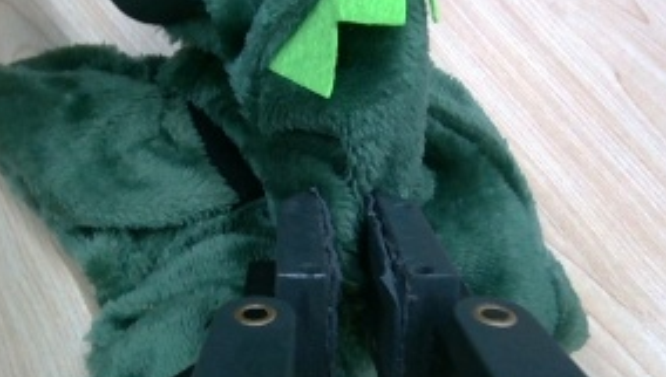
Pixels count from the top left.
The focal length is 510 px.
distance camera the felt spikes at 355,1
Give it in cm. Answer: 8.8 centimeters.
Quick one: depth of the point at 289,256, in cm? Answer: 8.0 centimeters.
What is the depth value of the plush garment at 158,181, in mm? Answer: 142 millimeters.
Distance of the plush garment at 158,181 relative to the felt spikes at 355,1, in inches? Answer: 3.2 inches.
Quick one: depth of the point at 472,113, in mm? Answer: 135 millimeters.
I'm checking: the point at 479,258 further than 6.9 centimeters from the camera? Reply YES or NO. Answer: YES.
